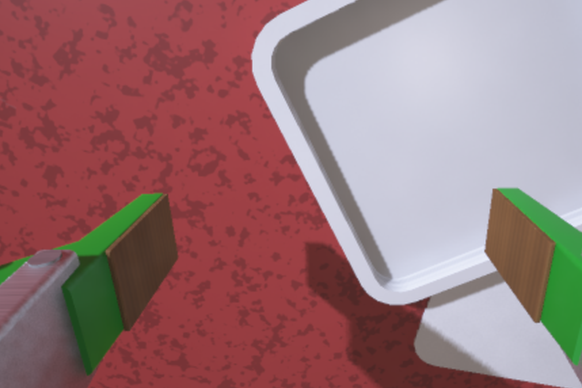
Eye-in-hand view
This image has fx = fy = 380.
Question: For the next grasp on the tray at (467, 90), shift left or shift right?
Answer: Right.

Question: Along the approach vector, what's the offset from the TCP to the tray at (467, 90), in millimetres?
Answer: 30mm.

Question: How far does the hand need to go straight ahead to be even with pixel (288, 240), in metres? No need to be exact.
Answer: 0.03m.

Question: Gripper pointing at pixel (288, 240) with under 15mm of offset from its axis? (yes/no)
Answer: No.

